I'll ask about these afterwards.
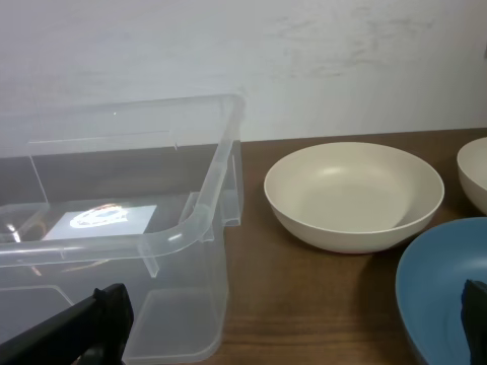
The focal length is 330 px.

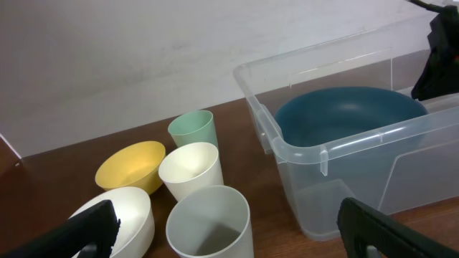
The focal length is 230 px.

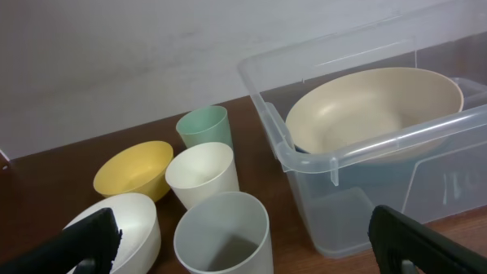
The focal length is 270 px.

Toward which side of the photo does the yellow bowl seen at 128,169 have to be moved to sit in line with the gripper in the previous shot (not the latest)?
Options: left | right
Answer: right
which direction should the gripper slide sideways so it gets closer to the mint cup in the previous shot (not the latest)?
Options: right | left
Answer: left
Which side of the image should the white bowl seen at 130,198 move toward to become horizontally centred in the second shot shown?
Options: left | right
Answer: right
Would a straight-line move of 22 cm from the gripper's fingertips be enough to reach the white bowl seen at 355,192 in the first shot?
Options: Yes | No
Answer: No
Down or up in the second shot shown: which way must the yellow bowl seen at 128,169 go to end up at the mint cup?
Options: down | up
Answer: up
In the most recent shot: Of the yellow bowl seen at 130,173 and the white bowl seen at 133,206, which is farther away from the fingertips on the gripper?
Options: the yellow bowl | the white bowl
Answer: the yellow bowl
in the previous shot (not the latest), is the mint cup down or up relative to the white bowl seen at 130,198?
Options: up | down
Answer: up
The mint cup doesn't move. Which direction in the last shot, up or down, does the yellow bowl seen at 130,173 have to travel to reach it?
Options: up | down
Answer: up
